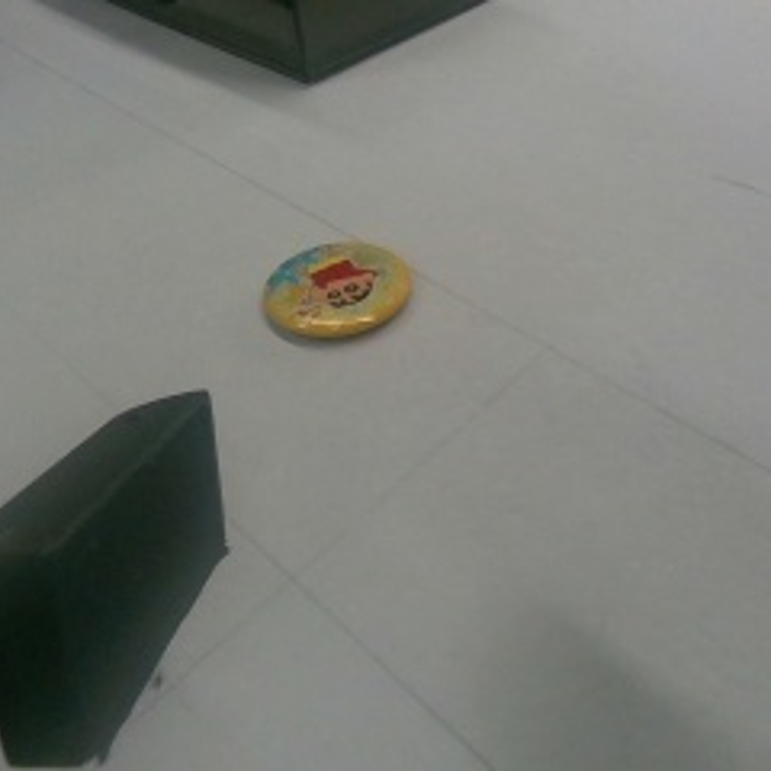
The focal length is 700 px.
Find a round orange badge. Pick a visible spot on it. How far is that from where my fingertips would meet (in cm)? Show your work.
Where the fingertips would meet: pixel (513, 425), depth: about 11.2 cm
Round orange badge: pixel (338, 287), depth: about 20.5 cm
Ahead = object depth - fingertip depth = 20.5 - 11.2 = 9.3 cm
Right of the fingertips: about -4.4 cm
Down from the fingertips: about -3.5 cm
Distance = sqrt(ahead^2 + right^2 + down^2) = sqrt(9.3^2 + (-4.4)^2 + (-3.5)^2) = 10.9 cm
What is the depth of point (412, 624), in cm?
14.5
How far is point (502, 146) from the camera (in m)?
0.27
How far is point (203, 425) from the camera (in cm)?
8.9
